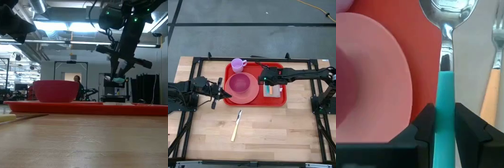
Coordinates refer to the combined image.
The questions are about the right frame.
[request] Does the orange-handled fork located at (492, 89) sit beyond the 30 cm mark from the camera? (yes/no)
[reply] No
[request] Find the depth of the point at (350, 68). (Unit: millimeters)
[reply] 204 mm
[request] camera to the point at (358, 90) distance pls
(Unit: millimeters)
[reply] 239 mm
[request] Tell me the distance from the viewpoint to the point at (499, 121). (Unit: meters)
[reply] 0.172 m
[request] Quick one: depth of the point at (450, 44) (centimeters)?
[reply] 10.0 cm
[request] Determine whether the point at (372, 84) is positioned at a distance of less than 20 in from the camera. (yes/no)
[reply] Yes
